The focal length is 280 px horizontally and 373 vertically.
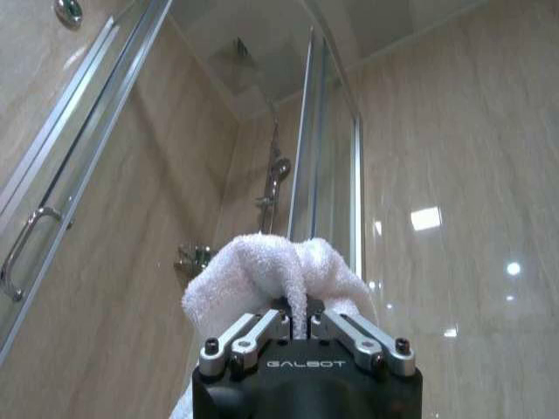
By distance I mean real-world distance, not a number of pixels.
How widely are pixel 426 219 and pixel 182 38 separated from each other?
62.00 inches

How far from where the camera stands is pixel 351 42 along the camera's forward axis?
1.595 meters

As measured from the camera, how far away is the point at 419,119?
129.5 centimetres

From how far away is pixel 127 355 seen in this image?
1.191 m

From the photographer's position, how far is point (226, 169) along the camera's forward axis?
1.911 m

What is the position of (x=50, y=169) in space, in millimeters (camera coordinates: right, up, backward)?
(-850, 121, -1029)

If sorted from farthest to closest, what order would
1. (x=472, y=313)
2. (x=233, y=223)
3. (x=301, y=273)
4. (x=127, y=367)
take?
(x=233, y=223) → (x=127, y=367) → (x=472, y=313) → (x=301, y=273)

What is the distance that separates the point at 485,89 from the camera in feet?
3.871

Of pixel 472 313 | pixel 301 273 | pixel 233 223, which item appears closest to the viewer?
pixel 301 273

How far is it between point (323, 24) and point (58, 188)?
3.447 ft

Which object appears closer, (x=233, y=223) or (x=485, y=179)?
(x=485, y=179)

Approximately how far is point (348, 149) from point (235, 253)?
119.5 cm

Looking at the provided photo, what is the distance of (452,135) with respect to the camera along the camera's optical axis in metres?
1.175

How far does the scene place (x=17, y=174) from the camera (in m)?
0.942

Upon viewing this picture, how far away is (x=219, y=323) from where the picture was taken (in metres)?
0.231

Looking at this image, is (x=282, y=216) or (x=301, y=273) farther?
(x=282, y=216)

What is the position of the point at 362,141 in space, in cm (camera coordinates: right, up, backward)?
(40.8, 27.2, -142.6)

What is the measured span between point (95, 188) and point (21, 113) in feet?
0.988

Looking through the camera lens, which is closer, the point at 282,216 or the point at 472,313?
the point at 472,313

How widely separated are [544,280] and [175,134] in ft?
5.395

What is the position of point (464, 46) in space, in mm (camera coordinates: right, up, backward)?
(861, 591, -1324)

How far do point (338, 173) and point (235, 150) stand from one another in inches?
39.58

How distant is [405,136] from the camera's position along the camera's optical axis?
1299 millimetres
